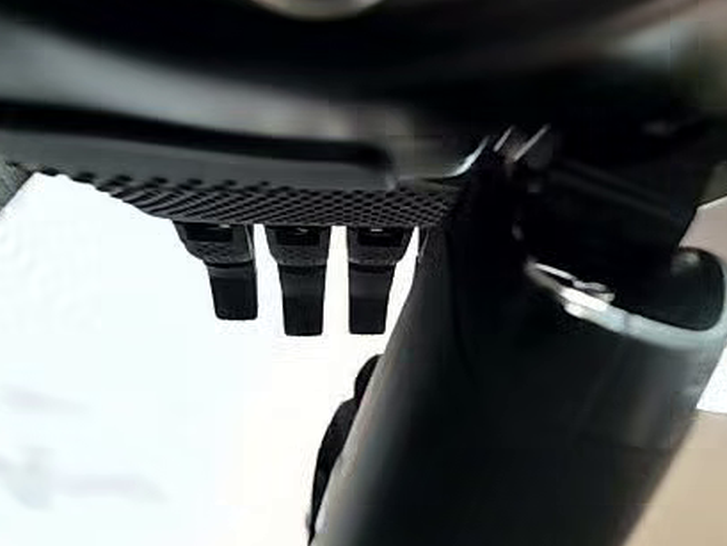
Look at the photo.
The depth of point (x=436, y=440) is 2 inches.
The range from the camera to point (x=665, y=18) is 2 inches.
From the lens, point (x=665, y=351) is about 2 inches away.
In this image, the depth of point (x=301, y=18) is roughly 2 inches.
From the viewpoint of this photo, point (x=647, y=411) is 2 inches away.
